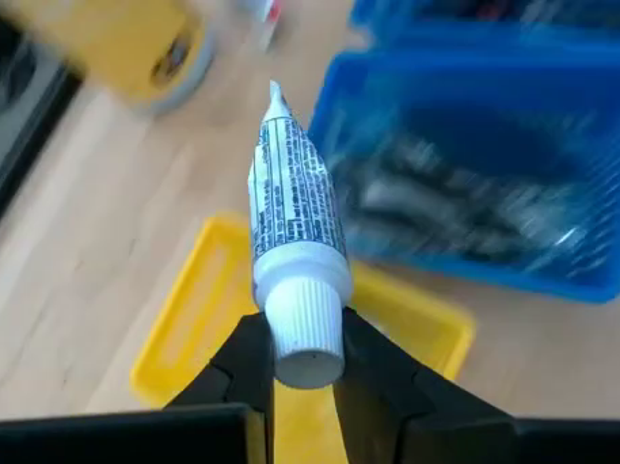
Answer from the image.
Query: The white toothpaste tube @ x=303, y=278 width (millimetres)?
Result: 22 mm
